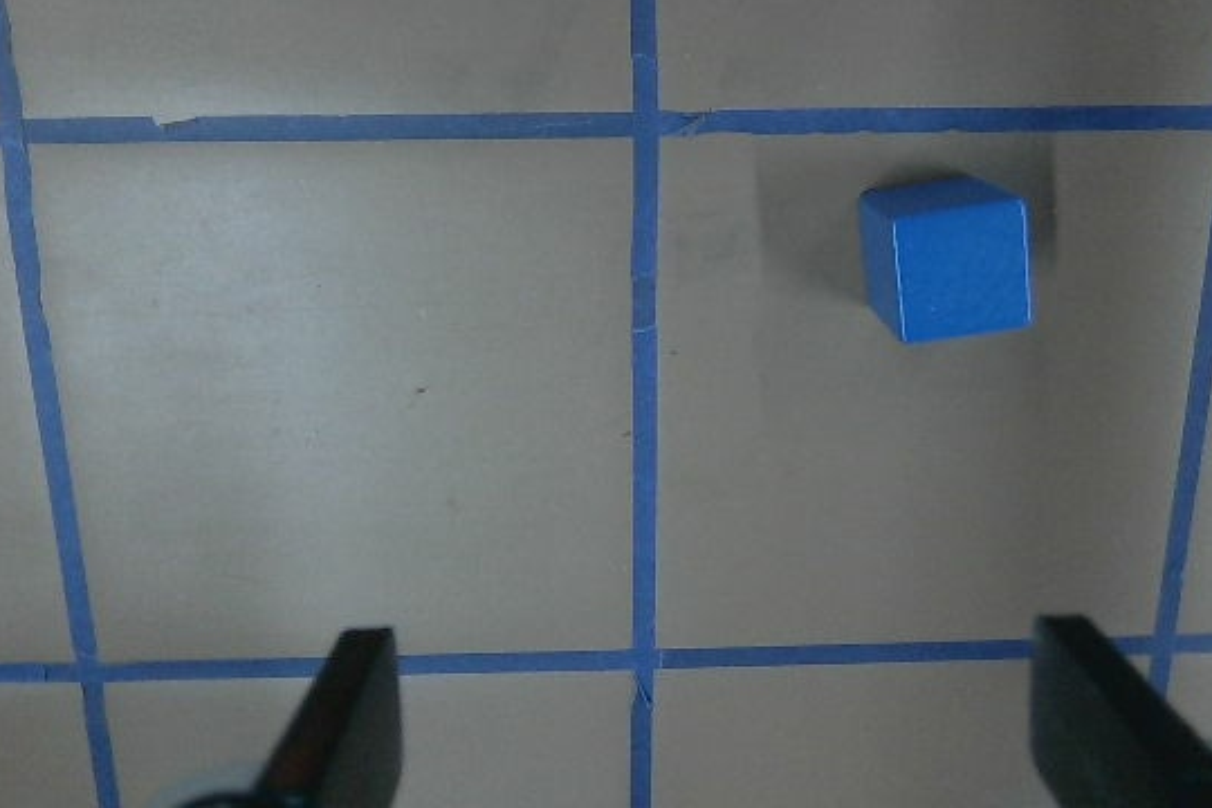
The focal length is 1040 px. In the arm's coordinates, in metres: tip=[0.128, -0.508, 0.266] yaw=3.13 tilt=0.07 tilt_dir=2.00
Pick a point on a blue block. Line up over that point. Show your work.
Blue block: at (948, 241)
Going straight down, the gripper lands at: (640, 293)
Error right in the picture ≈ 0.109 m
Error up in the picture ≈ 0.026 m
Picture right, in the arm's axes = (cos(yaw), sin(yaw)) = (cos(3.13), sin(3.13)) = (-1.000, 0.012)
Picture up, in the arm's axes = (-sin(yaw), cos(yaw)) = (-0.012, -1.000)
Move = error right * picture right + error up * picture up = 0.109 * (-1.000, 0.012) + 0.026 * (-0.012, -1.000) = (-0.109, -0.025) m
Target = tip + move = (0.128, -0.508) + (-0.109, -0.025) = (0.019, -0.533) m
Length of the move = sqrt((-0.109)^2 + (-0.025)^2) = 0.112 m
Lined up before moving (within 0.02 m)? 0.112 >= 0.02, so no
